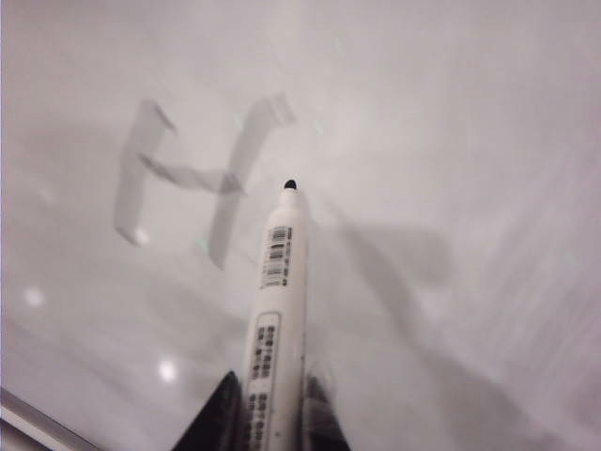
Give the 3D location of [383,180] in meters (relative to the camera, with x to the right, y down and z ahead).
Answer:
(0.031, -0.017, 0.172)

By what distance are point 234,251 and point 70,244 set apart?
0.362 feet

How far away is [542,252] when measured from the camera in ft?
0.522

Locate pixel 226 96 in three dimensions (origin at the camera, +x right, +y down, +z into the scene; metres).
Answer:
(-0.034, -0.055, 0.185)

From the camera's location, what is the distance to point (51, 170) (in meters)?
0.238

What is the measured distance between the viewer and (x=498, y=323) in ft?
0.572

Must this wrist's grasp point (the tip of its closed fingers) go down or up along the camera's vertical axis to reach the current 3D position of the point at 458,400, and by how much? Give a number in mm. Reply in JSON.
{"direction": "down", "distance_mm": 42}

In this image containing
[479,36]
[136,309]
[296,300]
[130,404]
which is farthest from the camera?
[130,404]

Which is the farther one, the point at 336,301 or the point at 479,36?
the point at 336,301

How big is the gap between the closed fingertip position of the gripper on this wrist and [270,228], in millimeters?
54

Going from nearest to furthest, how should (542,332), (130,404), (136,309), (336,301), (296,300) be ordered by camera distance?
1. (296,300)
2. (542,332)
3. (336,301)
4. (136,309)
5. (130,404)

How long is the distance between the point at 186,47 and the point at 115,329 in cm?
17.4

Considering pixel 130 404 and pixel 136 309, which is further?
pixel 130 404

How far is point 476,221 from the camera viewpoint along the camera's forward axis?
0.539 feet

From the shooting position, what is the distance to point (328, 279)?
0.197 m

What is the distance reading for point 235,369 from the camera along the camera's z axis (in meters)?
0.237

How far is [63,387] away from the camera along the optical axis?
307 millimetres

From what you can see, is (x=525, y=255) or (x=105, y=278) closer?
(x=525, y=255)

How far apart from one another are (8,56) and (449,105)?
222 mm

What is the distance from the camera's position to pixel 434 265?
0.176 m

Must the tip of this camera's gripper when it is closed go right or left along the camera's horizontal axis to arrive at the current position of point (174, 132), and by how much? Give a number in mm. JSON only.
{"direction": "left", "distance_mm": 53}

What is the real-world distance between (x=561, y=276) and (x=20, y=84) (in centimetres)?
27.1

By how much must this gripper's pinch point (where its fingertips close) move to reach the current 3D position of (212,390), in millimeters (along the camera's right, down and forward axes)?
(-45, 60, 155)

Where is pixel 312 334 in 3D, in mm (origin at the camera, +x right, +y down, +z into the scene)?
(3, 55, 211)

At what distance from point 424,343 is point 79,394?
250 millimetres

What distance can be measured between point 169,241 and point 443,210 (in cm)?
13.8

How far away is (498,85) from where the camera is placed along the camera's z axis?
0.483 feet
